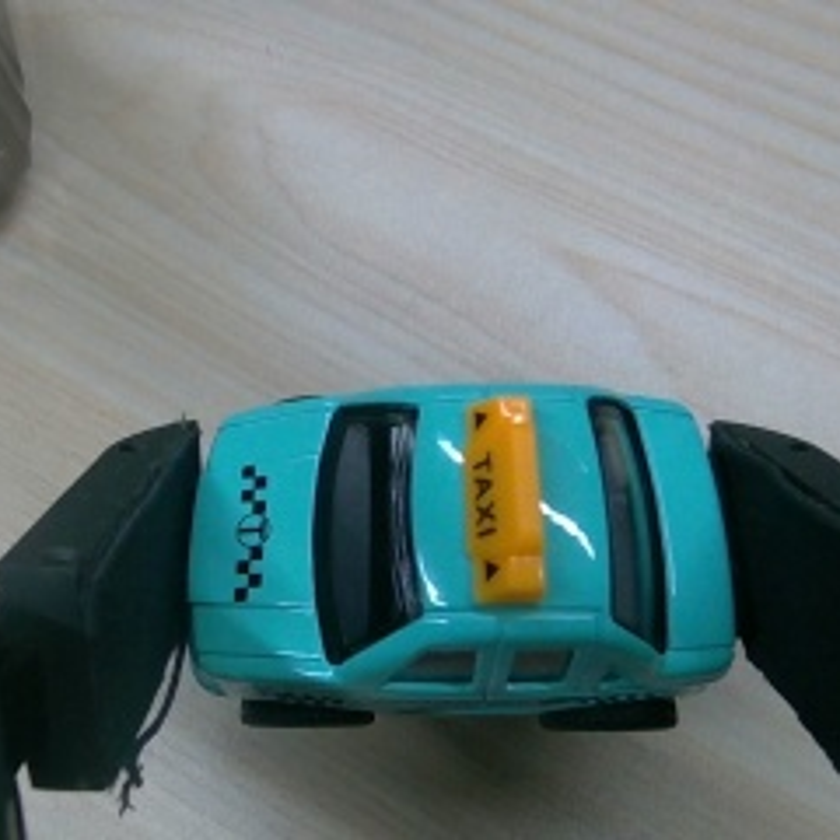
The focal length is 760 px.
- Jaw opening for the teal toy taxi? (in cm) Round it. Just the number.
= 3
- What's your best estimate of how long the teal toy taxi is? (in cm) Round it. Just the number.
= 5
